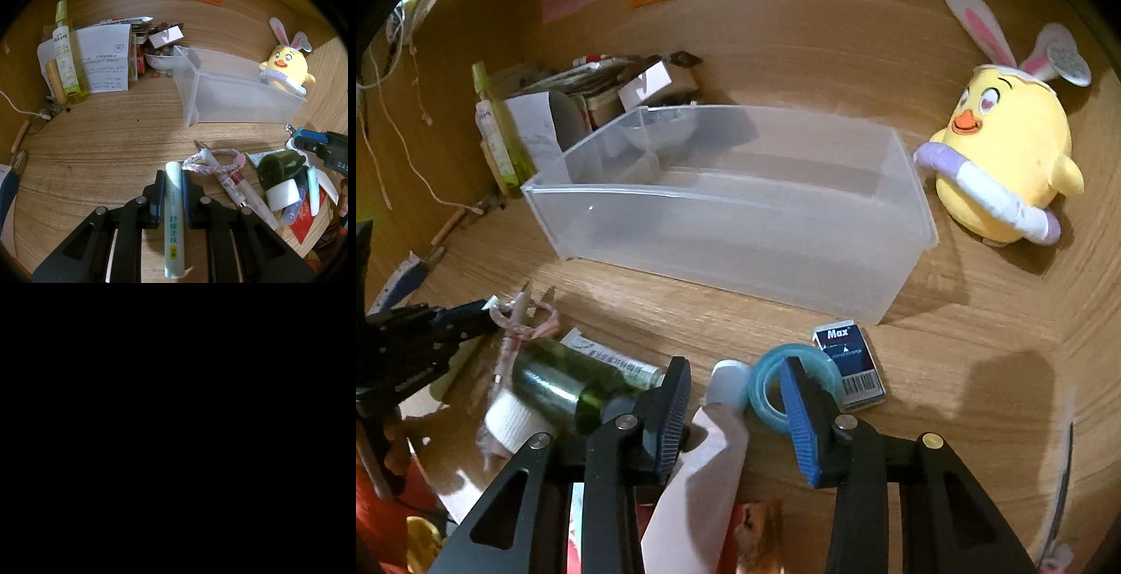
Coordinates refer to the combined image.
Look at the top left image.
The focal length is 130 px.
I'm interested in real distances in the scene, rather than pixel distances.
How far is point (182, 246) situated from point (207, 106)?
15.4cm

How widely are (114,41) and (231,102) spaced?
0.689ft

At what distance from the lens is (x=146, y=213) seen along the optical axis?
67 millimetres

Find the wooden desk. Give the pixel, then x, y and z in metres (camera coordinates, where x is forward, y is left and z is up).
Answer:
[98,152], at (0.144, 0.092, -0.014)

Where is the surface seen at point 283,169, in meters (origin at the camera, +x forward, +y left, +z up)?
(0.098, -0.109, -0.028)

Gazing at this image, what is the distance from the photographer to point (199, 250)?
0.283 ft

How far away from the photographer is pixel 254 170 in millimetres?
143

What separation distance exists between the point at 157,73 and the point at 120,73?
0.101 meters

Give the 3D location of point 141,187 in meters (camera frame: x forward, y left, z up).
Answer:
(0.123, 0.031, -0.046)

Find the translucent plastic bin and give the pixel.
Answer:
(239, 105)

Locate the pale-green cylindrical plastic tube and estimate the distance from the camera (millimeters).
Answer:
(173, 217), 92 millimeters

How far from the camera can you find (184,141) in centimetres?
16.5

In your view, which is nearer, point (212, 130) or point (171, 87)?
point (212, 130)

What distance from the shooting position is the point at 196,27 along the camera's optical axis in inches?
10.45

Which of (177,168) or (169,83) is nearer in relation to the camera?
(177,168)

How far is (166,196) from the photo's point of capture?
0.104m

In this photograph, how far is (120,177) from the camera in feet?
0.416

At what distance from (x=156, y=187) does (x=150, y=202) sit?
0.015 metres

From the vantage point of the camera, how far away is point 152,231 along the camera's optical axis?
96 mm

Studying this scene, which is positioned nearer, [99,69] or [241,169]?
[241,169]
